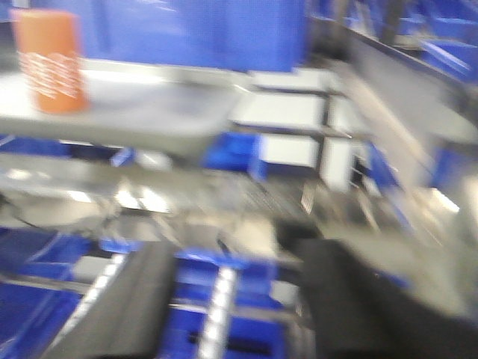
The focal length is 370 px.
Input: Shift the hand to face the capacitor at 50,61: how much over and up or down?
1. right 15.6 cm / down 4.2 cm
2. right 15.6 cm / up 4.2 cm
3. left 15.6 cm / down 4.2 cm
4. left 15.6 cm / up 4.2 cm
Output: 4
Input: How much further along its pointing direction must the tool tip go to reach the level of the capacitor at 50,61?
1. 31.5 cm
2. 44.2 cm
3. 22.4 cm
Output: 3
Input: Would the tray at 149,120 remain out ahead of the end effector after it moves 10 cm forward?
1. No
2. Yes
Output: 2
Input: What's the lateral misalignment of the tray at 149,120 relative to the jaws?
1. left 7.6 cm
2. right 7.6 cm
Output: 1
